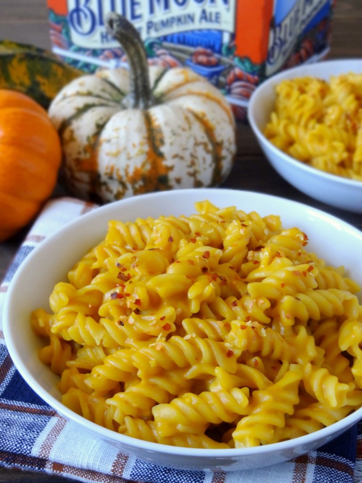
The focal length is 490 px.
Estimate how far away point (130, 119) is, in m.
0.43
